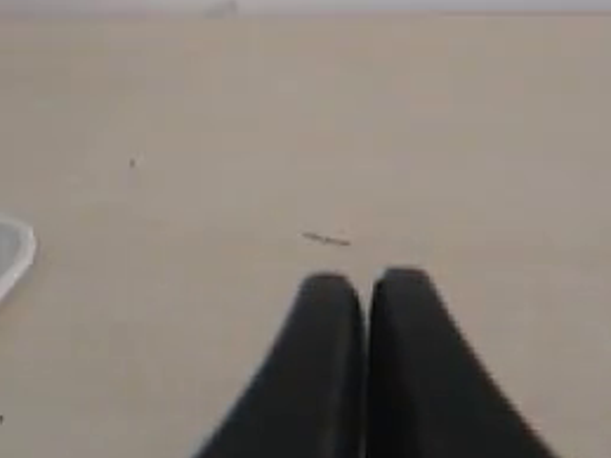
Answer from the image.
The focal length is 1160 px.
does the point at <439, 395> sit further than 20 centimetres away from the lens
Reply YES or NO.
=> NO
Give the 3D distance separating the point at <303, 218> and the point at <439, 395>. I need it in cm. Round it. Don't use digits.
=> forty-three centimetres
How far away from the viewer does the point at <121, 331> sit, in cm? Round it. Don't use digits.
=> forty-seven centimetres
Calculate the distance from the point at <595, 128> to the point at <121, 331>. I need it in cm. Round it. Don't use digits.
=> twenty-five centimetres
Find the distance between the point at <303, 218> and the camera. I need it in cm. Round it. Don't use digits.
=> fifty-two centimetres
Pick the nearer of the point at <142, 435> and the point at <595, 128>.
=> the point at <142, 435>
